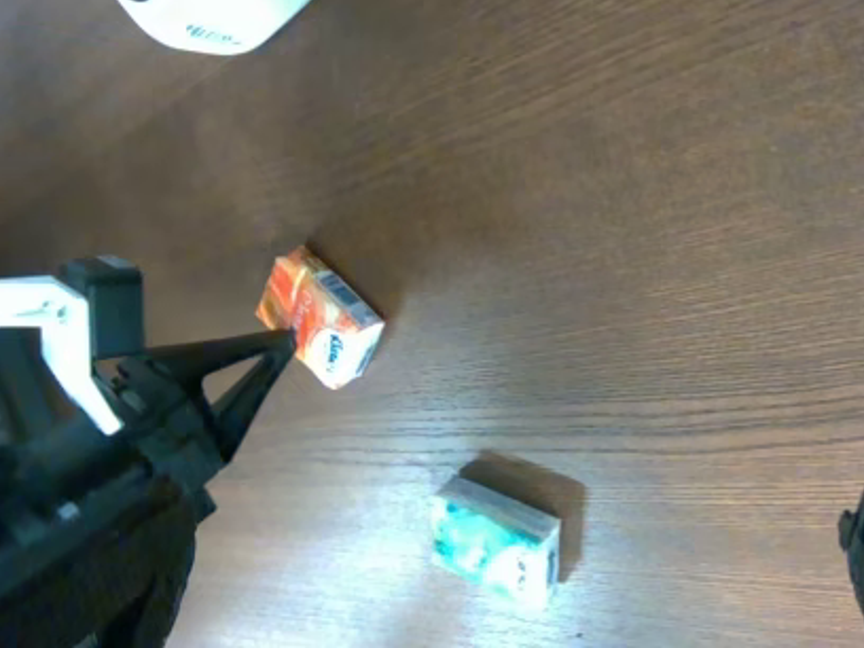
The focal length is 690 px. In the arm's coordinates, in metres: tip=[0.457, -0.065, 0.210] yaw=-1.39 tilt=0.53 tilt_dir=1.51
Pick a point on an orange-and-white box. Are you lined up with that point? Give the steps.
Orange-and-white box: at (310, 301)
Where the gripper would land: (791, 210)
Error right in the picture ≈ -0.257 m
Error up in the picture ≈ -0.081 m
Picture right, in the arm's axes = (cos(yaw), sin(yaw)) = (cos(-1.39), sin(-1.39)) = (0.180, -0.984)
Picture up, in the arm's axes = (-sin(yaw), cos(yaw)) = (0.984, 0.180)
Move = error right · picture right + error up · picture up = -0.257 · (0.180, -0.984) + (-0.081) · (0.984, 0.180) = (-0.126, 0.238) m
Goal = tip + move = (0.457, -0.065) + (-0.126, 0.238) = (0.331, 0.173) m
Distance to move = √((-0.126)² + 0.238²) = 0.269 m
Lined up (within 0.02 m)? 0.269 ≥ 0.02, so no
